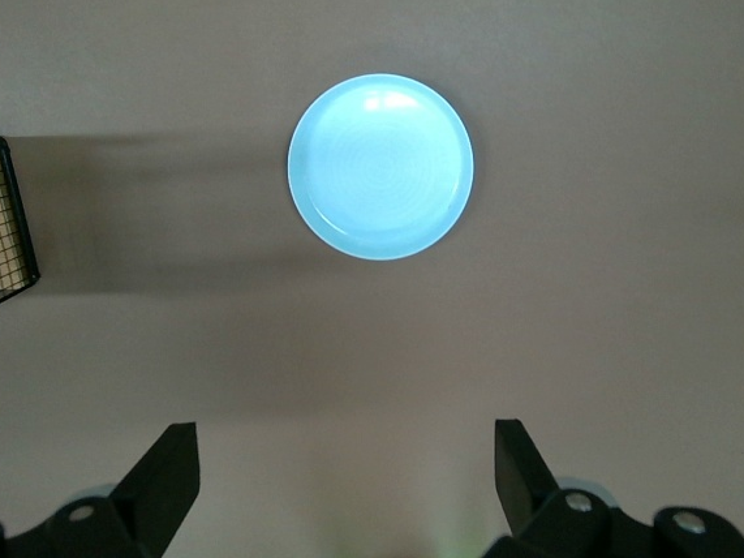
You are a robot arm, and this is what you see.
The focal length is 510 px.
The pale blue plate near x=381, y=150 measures 0.19 m across.
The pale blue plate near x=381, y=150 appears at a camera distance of 0.51 m.
